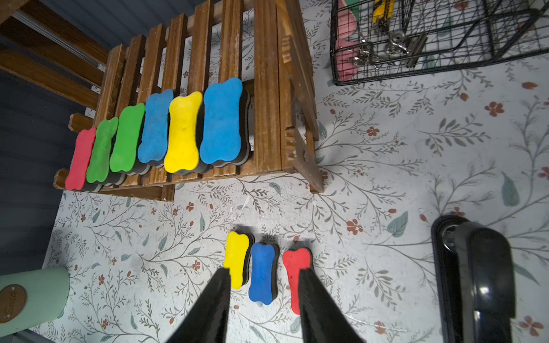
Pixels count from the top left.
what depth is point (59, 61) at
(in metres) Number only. 0.252
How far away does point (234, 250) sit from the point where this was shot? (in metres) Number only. 0.293
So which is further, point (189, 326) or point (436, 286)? point (436, 286)
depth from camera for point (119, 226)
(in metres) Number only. 0.430
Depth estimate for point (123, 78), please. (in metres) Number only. 0.272
